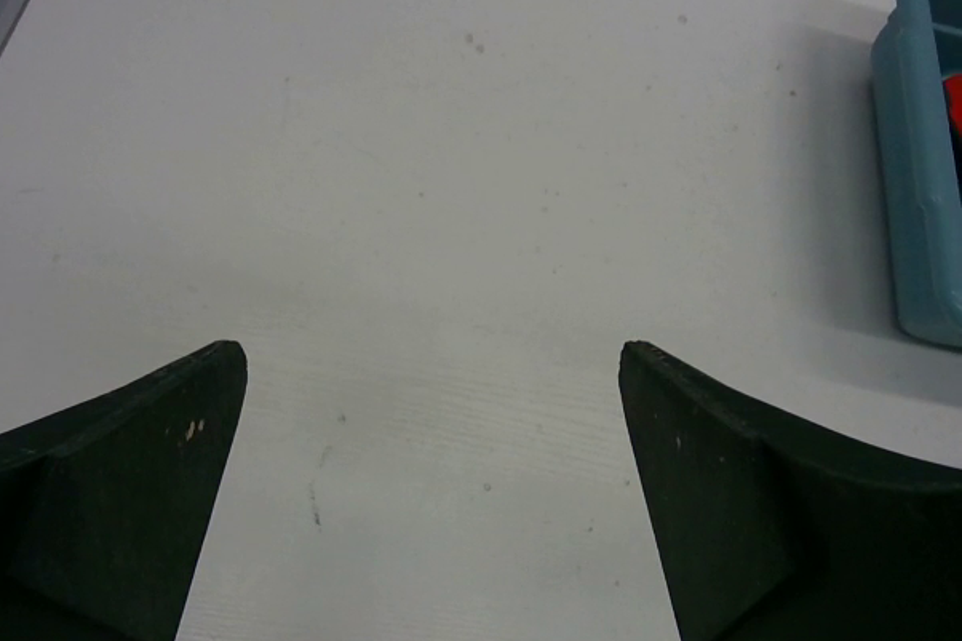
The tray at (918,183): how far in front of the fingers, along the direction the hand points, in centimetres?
20.2 centimetres.

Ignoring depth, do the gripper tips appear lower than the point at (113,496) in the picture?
No.

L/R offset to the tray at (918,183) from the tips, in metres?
Right: 0.286 metres.

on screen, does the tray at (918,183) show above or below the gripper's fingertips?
Above.

